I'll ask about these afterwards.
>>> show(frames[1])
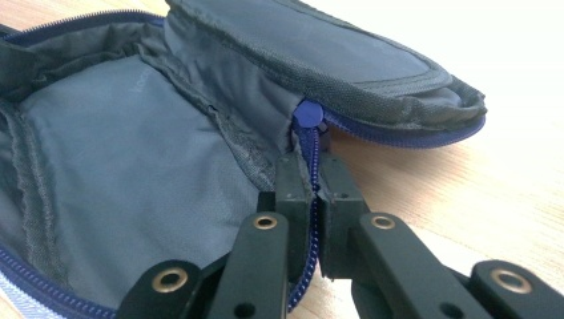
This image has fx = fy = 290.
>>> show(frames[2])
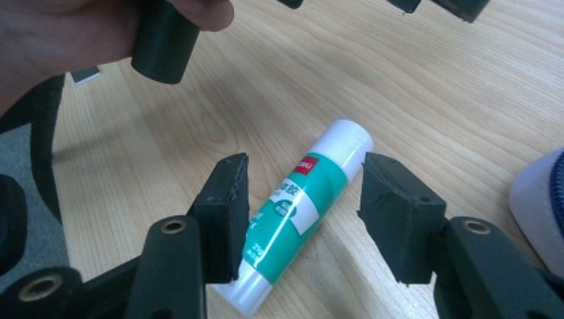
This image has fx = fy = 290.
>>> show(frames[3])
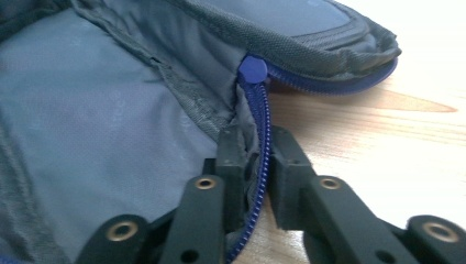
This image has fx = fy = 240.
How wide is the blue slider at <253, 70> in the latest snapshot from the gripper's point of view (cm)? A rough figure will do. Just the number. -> 1
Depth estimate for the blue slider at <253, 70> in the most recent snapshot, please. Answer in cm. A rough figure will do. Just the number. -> 9
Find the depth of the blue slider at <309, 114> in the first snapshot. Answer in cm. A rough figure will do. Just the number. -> 11
